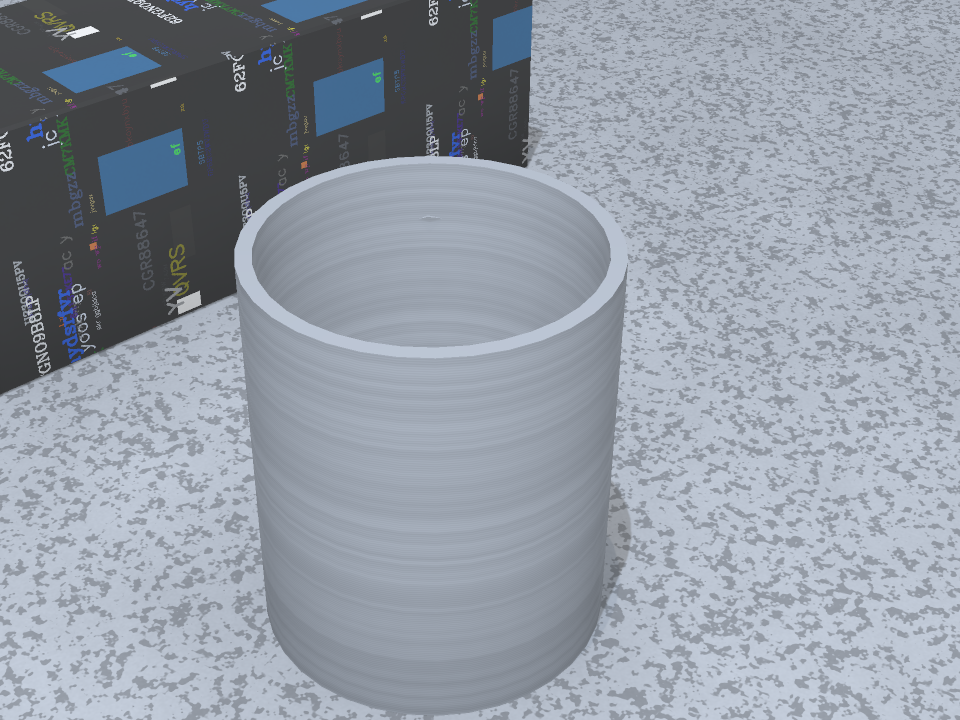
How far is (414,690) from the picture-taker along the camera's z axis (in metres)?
0.282

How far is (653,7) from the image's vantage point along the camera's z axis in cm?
57.5

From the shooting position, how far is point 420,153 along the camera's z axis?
431 mm

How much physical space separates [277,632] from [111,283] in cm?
11.7

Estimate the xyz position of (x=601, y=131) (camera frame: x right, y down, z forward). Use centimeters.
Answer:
(3.9, -7.4, 48.8)

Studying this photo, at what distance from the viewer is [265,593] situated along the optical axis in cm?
30.4

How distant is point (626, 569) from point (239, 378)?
0.113 meters

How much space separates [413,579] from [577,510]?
32 mm

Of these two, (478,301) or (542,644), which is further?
(478,301)

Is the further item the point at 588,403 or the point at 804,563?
the point at 804,563

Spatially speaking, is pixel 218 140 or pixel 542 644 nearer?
pixel 542 644

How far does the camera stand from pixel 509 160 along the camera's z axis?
18.08 inches

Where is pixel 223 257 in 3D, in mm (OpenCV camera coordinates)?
(-67, -27, 397)

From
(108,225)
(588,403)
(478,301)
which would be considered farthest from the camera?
(108,225)

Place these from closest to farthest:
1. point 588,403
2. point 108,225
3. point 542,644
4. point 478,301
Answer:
point 588,403 < point 542,644 < point 478,301 < point 108,225

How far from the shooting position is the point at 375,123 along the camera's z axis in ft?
1.358

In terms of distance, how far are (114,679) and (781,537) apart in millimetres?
142

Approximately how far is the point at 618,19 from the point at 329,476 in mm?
349

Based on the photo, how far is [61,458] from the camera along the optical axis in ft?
1.140

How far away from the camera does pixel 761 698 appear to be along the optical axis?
0.290 metres

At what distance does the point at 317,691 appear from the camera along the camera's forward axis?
29.0cm

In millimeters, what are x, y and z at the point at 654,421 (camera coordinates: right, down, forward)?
(42, 15, 362)

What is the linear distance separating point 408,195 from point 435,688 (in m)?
0.094
